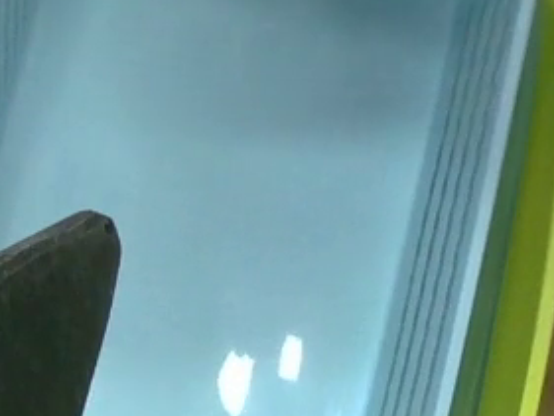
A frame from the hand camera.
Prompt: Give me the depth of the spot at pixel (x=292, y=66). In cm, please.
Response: 41.0 cm from the camera.

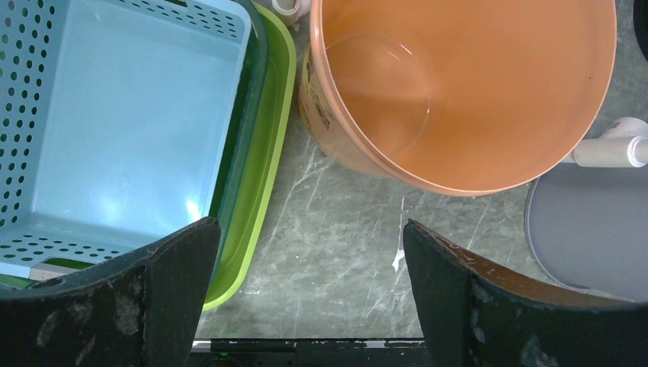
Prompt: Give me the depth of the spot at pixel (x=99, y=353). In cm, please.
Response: 7.1 cm from the camera.

